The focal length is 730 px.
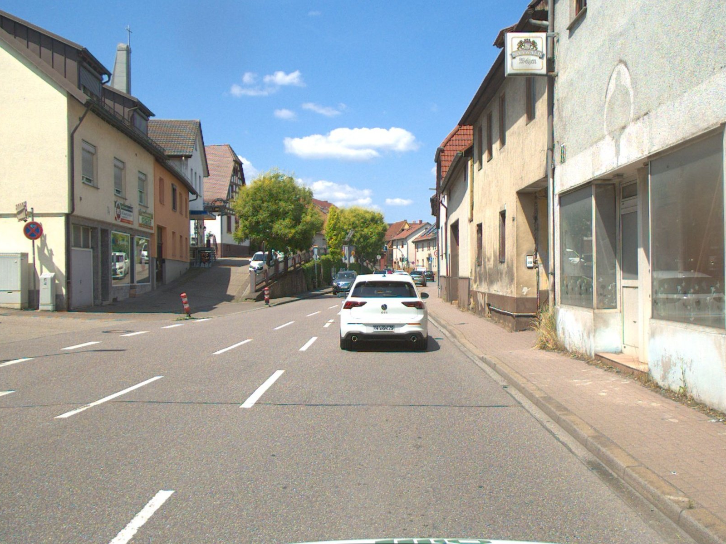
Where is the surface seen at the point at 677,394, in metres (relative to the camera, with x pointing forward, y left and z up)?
(7.65, -3.34, -1.24)

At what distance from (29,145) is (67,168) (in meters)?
1.46

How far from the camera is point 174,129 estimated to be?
5638 centimetres

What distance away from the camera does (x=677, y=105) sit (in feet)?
25.6

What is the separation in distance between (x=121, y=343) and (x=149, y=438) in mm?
10013

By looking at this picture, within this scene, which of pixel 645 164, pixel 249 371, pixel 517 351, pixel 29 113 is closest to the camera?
pixel 645 164

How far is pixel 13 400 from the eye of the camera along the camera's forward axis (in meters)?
9.07

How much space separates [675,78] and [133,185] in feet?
95.9

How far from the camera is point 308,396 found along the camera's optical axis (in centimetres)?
886

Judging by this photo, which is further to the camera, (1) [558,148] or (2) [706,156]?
(1) [558,148]

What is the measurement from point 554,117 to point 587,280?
3318mm

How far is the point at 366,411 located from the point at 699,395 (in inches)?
135

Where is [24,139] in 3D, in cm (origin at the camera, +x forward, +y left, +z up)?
(2505, 1134, 422)

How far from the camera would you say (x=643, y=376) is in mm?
8824

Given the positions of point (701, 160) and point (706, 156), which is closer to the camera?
point (706, 156)

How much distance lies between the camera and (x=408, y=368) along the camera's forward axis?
11.4m

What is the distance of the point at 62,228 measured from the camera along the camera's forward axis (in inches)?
989

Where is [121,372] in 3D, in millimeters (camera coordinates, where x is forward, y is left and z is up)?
(11223, 3629, -1454)

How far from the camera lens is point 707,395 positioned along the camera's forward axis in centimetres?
714

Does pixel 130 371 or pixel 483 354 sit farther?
pixel 483 354

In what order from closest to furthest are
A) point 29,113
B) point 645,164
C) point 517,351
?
point 645,164
point 517,351
point 29,113

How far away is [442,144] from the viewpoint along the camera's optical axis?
36476 millimetres

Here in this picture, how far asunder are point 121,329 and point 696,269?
53.7ft
